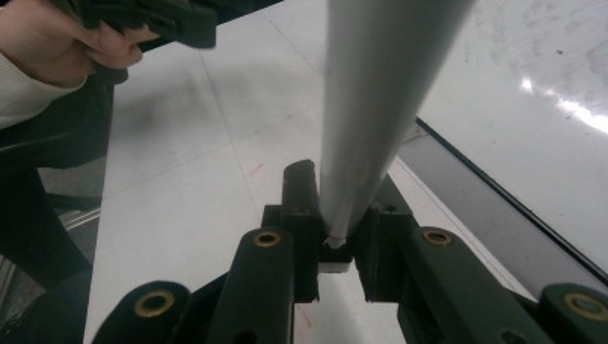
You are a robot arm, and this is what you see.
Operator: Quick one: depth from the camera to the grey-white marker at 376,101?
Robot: 4.1cm.
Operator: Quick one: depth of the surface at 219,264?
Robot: 18.4cm.
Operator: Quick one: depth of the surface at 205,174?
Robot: 23.9cm.
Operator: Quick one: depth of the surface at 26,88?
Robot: 24.7cm.
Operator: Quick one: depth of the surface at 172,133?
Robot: 28.4cm.
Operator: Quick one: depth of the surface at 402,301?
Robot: 7.7cm.
